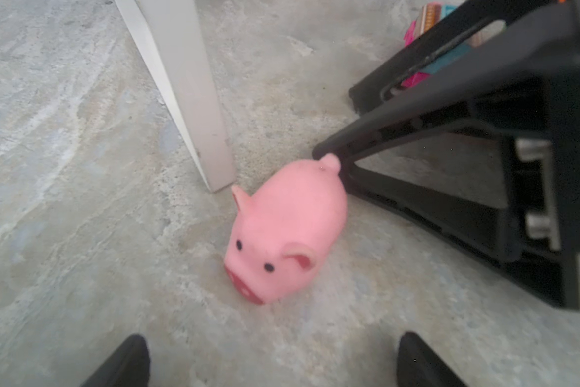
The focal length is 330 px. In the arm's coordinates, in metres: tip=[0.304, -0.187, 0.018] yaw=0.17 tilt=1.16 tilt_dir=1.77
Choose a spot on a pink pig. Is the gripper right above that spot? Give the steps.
Pink pig: at (284, 230)
Going straight down, the gripper lands at: (272, 359)
Offset right in the picture ≈ 0.005 m
Offset up in the picture ≈ 0.027 m
Picture right, in the arm's axes = (cos(yaw), sin(yaw)) = (cos(0.17), sin(0.17)) = (0.986, 0.169)
Picture up, in the arm's axes = (-sin(yaw), cos(yaw)) = (-0.169, 0.986)
Move = offset right · picture right + offset up · picture up = 0.005 · (0.986, 0.169) + 0.027 · (-0.169, 0.986) = (0.000, 0.027) m
Target = tip + move = (0.304, -0.187) + (0.000, 0.027) = (0.304, -0.160) m
Distance to move = √(0.000² + 0.027²) = 0.027 m
Lined up (within 0.02 m)? 0.027 ≥ 0.02, so no
